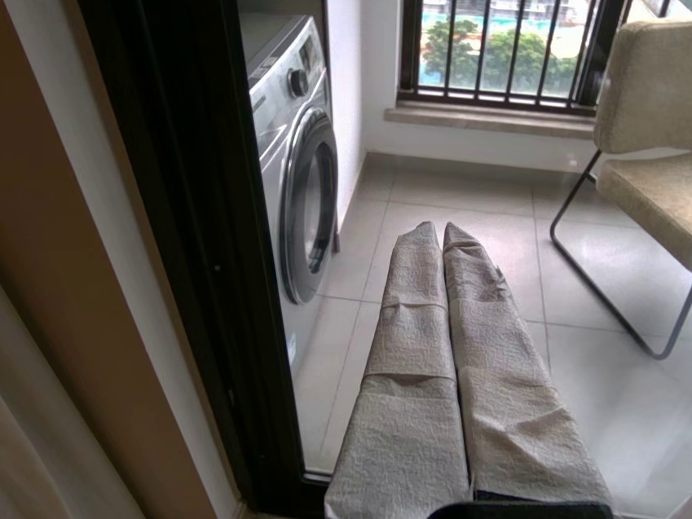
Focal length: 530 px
Operator: How far is it from the point at (620, 286) over to the point at (434, 68)? I need it in meters. Reply in plain English.
Robot: Straight-line distance, the point at (620, 286) to the point at (434, 68): 1.04 m.
Operator: In the actual world, the point at (297, 468) is how far from the point at (400, 165)? I need it in meters. Answer in a sentence.
Robot: The Euclidean distance from the point at (297, 468) to the point at (400, 165) measures 1.39 m.
Operator: Tell me the distance from the viewpoint to the point at (434, 68). I need it in meters. Answer in a sentence.
Robot: From the viewpoint of this photo, the point at (434, 68) is 2.00 m away.
